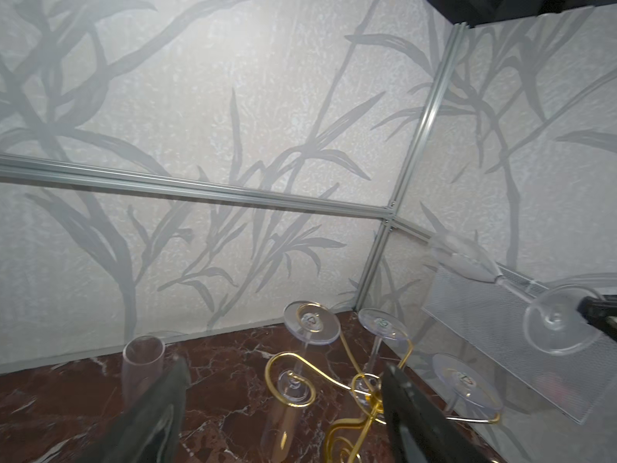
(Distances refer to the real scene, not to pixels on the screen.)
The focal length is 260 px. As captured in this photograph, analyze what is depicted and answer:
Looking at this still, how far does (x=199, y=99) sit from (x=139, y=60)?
115mm

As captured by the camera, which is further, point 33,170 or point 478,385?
point 33,170

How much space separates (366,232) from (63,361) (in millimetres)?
919

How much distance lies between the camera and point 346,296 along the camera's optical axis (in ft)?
3.53

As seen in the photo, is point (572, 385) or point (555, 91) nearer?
point (572, 385)

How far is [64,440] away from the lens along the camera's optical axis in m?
0.40

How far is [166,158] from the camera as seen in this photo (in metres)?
0.52

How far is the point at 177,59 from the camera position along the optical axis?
0.47m

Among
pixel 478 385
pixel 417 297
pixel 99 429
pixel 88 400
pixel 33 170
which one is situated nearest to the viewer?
pixel 478 385

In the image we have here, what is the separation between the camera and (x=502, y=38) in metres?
0.77

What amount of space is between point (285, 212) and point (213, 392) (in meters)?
0.45

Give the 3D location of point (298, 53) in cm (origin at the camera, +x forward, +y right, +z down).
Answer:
(59.6, -2.5, -38.2)

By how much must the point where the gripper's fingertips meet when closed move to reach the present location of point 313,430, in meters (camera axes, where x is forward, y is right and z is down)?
(0.470, 0.018, 0.351)

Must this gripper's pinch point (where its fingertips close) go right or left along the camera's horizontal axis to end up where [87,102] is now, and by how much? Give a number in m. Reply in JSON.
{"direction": "left", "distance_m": 0.374}

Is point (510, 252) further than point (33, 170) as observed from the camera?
Yes

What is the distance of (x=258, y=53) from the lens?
1.790 ft

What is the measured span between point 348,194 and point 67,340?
0.82m

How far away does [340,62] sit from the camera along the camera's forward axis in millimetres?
663

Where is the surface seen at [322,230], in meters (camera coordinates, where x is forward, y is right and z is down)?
(0.858, 0.040, -0.003)

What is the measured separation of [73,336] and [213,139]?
522mm

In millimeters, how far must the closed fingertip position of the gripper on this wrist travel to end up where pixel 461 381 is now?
308

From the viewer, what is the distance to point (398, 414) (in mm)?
83

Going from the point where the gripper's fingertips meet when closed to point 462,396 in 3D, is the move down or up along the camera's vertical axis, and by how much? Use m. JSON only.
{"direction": "down", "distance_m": 0.113}

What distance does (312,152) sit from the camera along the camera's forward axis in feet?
2.37

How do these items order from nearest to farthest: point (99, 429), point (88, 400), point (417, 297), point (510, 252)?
point (99, 429) → point (88, 400) → point (510, 252) → point (417, 297)

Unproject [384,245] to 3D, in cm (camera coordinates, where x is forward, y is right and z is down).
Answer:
(102.7, 28.4, 4.9)

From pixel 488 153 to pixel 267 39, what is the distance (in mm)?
659
